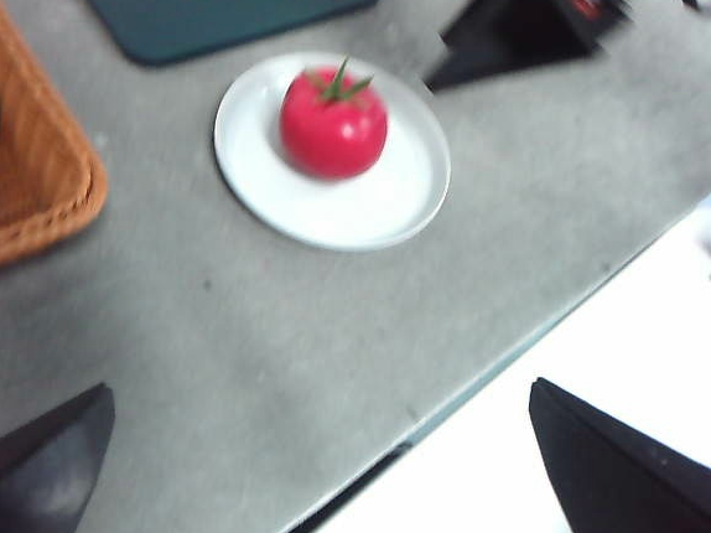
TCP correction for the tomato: 0.005 m right, 0.028 m up.
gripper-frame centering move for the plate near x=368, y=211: 0.033 m right, 0.043 m down.
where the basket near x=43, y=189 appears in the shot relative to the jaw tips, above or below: Above.
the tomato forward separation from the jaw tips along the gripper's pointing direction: 0.291 m.
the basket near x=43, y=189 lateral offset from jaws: 0.177 m left.
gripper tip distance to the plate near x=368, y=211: 0.314 m.
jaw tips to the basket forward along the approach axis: 0.244 m.
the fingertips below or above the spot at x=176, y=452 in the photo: Above.
